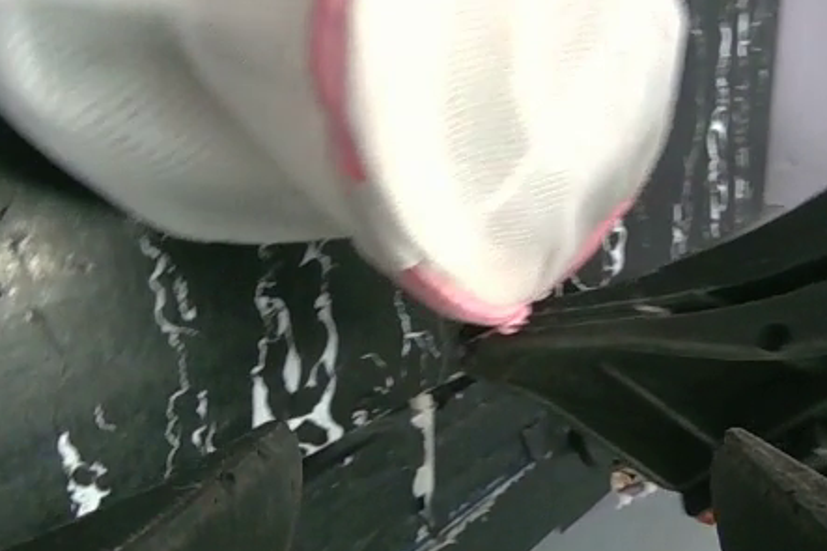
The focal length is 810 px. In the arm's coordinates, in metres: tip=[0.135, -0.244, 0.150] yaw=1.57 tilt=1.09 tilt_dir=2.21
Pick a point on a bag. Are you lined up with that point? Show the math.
Bag: pixel (368, 68)
Where the gripper would land if lowered straight down: (89, 325)
Error right in the picture ≈ -0.003 m
Error up in the picture ≈ 0.066 m
Picture right, in the arm's axes = (cos(yaw), sin(yaw)) = (cos(1.57), sin(1.57)) = (0.001, 1.000)
Picture up, in the arm's axes = (-sin(yaw), cos(yaw)) = (-1.000, 0.001)
Move = error right × picture right + error up × picture up = -0.003 × (0.001, 1.000) + 0.066 × (-1.000, 0.001) = (-0.066, -0.003) m
New position = tip + move = (0.135, -0.244) + (-0.066, -0.003) = (0.069, -0.247) m
Length of the move = √((-0.066)² + (-0.003)²) = 0.066 m
Lined up (within 0.02 m)? 0.066 ≥ 0.02, so no
